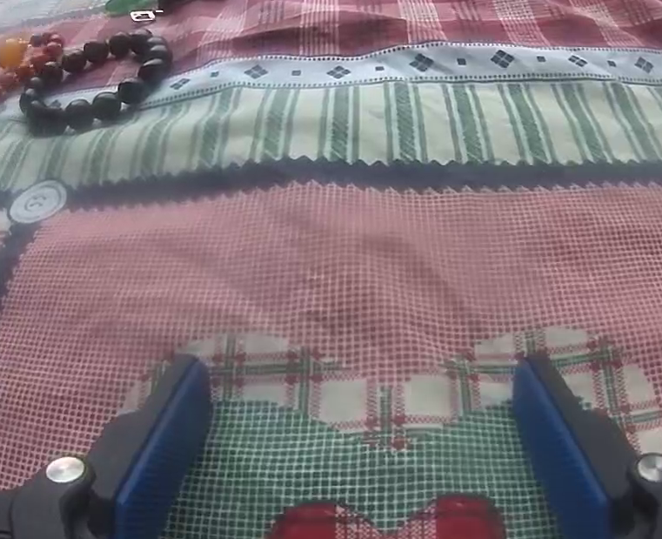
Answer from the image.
How much farther into the scene does the spot at [399, 66] lie than the spot at [640, 299] (mm)? No need to be exact. Answer in a sentence.
It's 71 mm farther away.

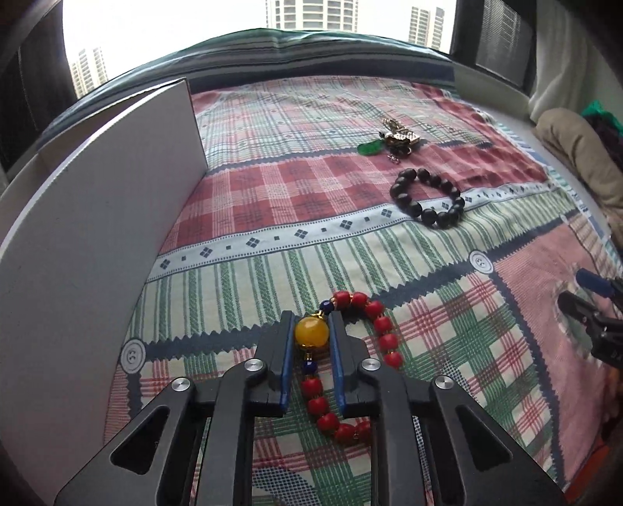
How much farther into the scene does the spot at [350, 198] lie than the spot at [254, 439] (mm)? No need to be exact. Answer in a sentence.
It's 97 mm farther away.

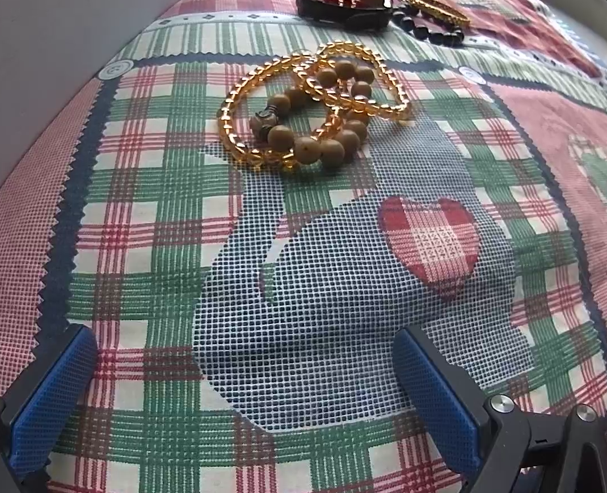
How much farther into the scene does the spot at [452, 101] lie than the spot at [222, 215] (mm)? No need to be exact. Answer in a sentence.
It's 61 mm farther away.

